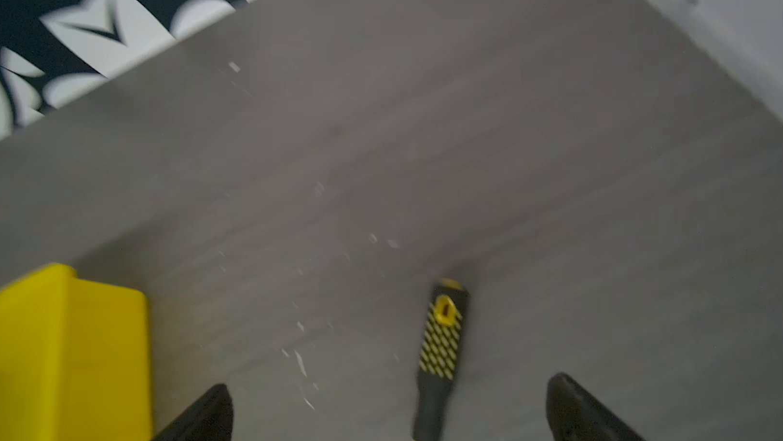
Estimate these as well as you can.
How far is it, along the gripper's heading, from the fingertips to the yellow bin?
Answer: About 8.3 cm
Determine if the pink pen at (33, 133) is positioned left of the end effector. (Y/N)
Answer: No pink pen in view
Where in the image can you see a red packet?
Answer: Can't see any red packet
